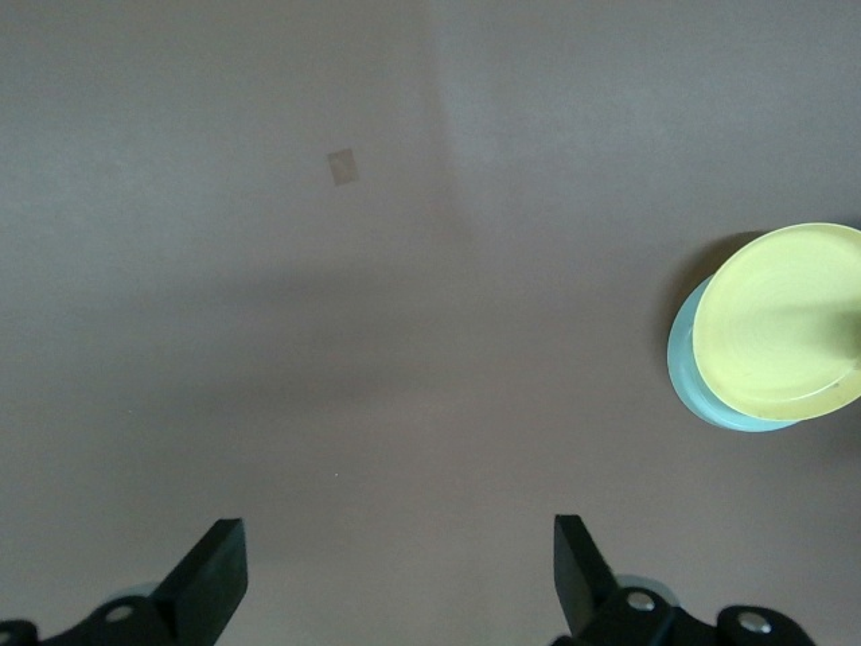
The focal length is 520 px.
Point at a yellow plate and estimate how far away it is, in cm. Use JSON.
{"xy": [778, 315], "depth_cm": 49.4}
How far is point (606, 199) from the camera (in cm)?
48.6
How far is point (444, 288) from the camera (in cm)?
51.1
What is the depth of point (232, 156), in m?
0.49
